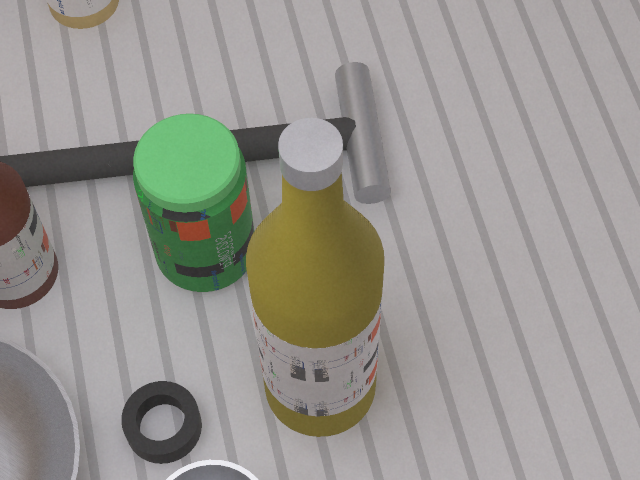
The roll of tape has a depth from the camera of 810 millimetres.
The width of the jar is 70 millimetres.
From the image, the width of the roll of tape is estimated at 51 millimetres.
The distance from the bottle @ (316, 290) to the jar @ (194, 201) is 150 millimetres.
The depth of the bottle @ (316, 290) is 631 millimetres.
